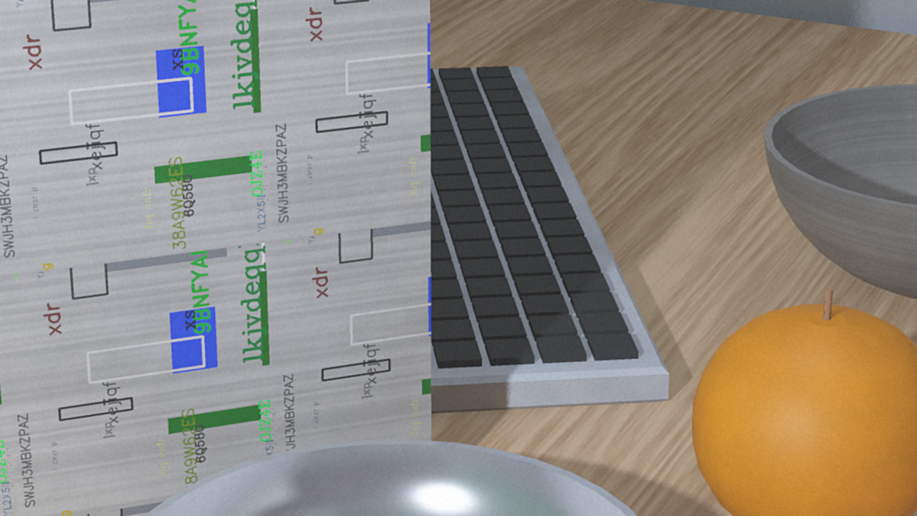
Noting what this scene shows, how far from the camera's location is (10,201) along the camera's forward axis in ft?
2.128

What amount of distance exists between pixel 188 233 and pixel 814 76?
1.829 feet

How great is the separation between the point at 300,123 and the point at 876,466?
0.662 feet

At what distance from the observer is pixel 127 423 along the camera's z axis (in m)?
0.688

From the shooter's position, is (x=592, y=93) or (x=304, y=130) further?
(x=592, y=93)

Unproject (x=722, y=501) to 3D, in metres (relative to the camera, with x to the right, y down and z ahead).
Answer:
(0.083, 0.076, 0.697)

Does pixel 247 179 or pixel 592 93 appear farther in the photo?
pixel 592 93

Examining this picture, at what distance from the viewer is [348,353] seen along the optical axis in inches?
27.78

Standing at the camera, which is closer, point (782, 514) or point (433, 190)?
point (782, 514)

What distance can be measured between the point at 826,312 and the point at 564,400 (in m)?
0.137

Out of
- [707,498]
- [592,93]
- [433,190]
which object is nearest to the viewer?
[707,498]

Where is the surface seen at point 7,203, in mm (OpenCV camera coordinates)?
(-132, -16, 649)

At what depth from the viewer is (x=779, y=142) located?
36.26 inches

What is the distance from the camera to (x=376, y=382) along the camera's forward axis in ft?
2.339

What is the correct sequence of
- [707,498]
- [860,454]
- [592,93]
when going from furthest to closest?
[592,93] → [707,498] → [860,454]

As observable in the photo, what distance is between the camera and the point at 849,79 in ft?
3.769

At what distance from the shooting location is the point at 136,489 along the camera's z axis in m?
0.698

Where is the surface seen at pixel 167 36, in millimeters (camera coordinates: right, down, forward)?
(-85, -64, 646)

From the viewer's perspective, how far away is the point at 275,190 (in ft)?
2.218

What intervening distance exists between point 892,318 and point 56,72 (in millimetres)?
376

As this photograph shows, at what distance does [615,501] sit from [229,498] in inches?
4.56

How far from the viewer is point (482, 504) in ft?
2.223

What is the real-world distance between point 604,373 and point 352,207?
0.487 ft
